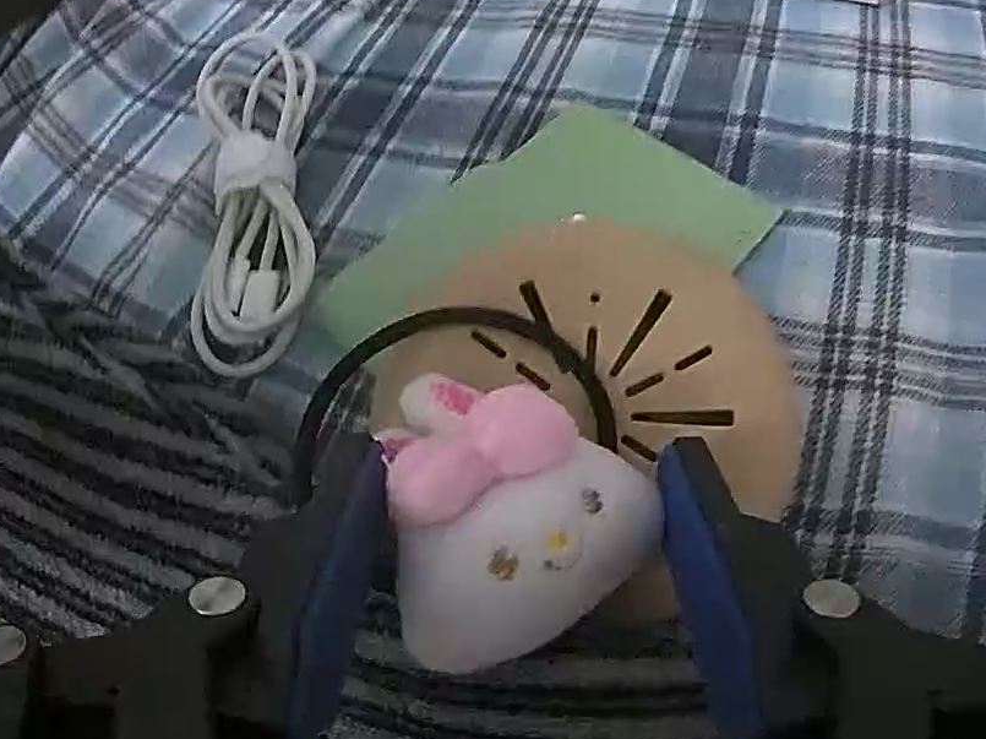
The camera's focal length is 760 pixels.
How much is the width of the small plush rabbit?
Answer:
4.0 cm.
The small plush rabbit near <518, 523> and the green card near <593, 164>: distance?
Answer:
11.4 cm.
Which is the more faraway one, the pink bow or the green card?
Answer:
The green card.
